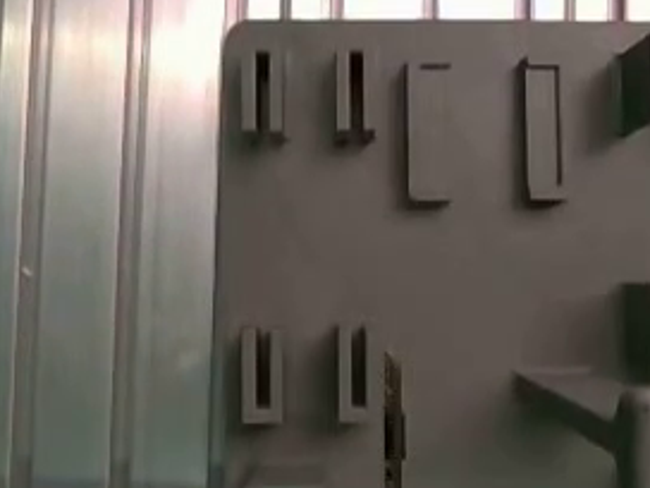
The distance from the camera to the spot at <319, 226> is 38 cm.
The range from the camera to the spot at <80, 226> is 38 cm.
The spot at <244, 391> appears at a camera distance of 36 cm.
In this image, the depth of the spot at <299, 178> is roughly 38 cm.
The spot at <529, 113> has a depth from the camera of 37 cm.
In this image, the depth of the spot at <591, 13> is roughly 39 cm.
The direct distance between the spot at <244, 391> and the spot at <80, 226> works out to 10 cm.
